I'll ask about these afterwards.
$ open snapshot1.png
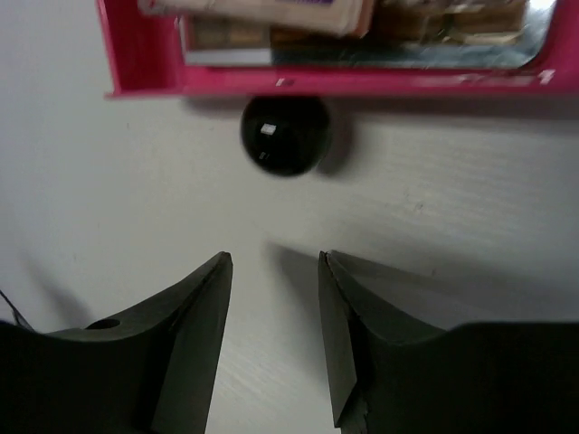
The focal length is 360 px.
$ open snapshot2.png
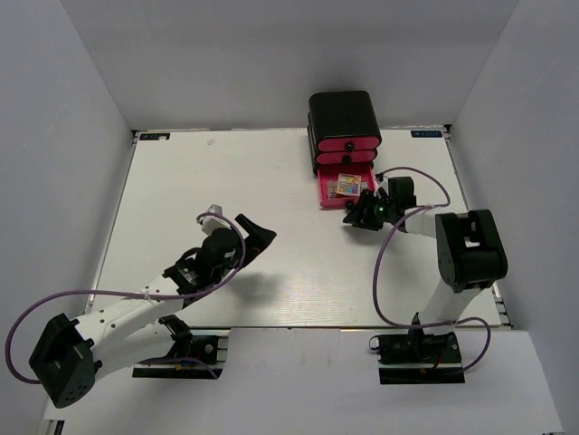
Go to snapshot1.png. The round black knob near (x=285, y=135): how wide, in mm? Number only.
29

